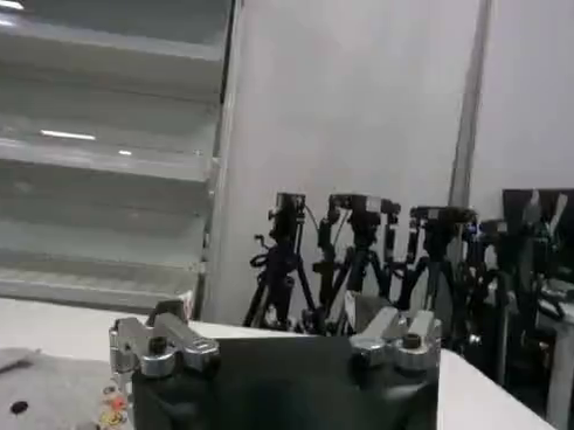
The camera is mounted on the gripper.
Q1. From where this photo was taken, how far away is point (497,345), in cm?
A1. 129

Q2. depth from camera for point (485,226)
Answer in cm.
A2. 149

Q3. point (128,127) or point (324,71) nearer to camera
A3. point (128,127)

Q4. At what distance from the camera does point (287,316) appear, in cm?
A4. 110

Q5. What's the depth of point (131,292) in this frame, in cm?
A5. 104

Q6. What's the camera's distance to point (195,208), in cm?
A6. 143

Q7. What's the 3D distance point (497,345) to point (131,292), in cm?
A7. 116

